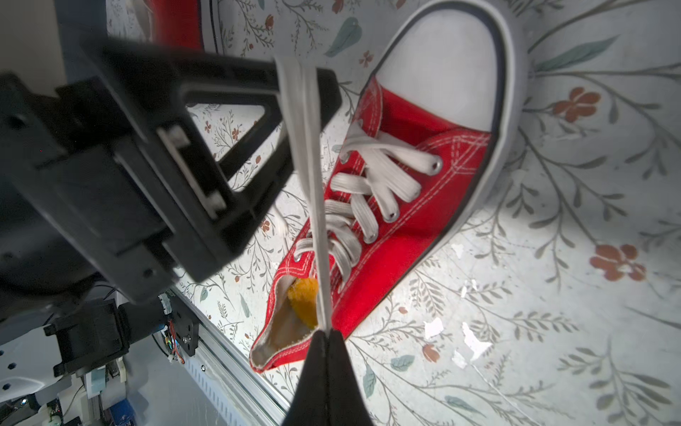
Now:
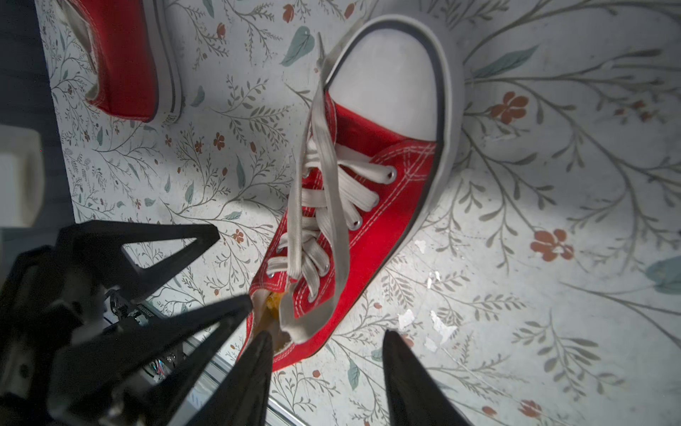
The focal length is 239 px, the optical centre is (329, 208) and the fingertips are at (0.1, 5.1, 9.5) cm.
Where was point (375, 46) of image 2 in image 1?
[432, 27]
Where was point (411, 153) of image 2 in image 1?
[461, 143]
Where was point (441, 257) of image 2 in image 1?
[480, 264]
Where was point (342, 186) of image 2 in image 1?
[383, 172]
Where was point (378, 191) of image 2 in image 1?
[421, 182]
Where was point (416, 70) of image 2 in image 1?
[477, 53]
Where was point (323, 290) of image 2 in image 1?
[350, 282]
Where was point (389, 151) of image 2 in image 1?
[437, 139]
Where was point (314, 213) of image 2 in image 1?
[349, 199]
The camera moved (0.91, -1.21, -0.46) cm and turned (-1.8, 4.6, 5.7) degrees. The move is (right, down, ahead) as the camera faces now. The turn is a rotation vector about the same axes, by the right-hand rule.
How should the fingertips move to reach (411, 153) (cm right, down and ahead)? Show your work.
Match in image 1: (461, 143)
Lens distortion: small
Without the rotation = (461, 143) rotated by (1.8, -4.6, -5.7) degrees = (431, 126)
Disparity in y = 126 - 153 = -27 px
Pixels from centre = 126 - 208 = -82 px
Depth = (focal length · move down - pixels from centre · move ahead) / disparity = (239 · (-1.21) - (-82) · (-0.46)) / (-27) = (-289.19 - 37.72) / (-27) = -326.91 / (-27) = 12.1 cm
Right of the camera ≈ 4.1 cm
Down from the camera ≈ -2.6 cm
From the fingertips = (right, down, depth) - fingertips = (4.1, -2.6, 12.1) - (0.1, 5.1, 9.5) = (4.0, -7.7, 2.6) cm
Would closing now pinch that exact spot? no
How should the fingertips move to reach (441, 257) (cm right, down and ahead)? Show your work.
Match in image 1: (480, 264)
Lens distortion: small
Without the rotation = (480, 264) rotated by (1.8, -4.6, -5.7) degrees = (458, 240)
Disparity in x = 458 - 441 = 17 px
Pixels from centre = 458 - 329 = 129 px
Depth = (focal length · move right - pixels from centre · move ahead) / disparity = (239 · 0.91 - 129 · (-0.46)) / 17 = (217.49 - (-59.34)) / 17 = 276.83 / 17 = 16.3 cm
Right of the camera ≈ 7.6 cm
Down from the camera ≈ 3.1 cm
From the fingertips = (right, down, depth) - fingertips = (7.6, 3.1, 16.3) - (0.1, 5.1, 9.5) = (7.5, -2.0, 6.8) cm
Would closing now pinch that exact spot? no
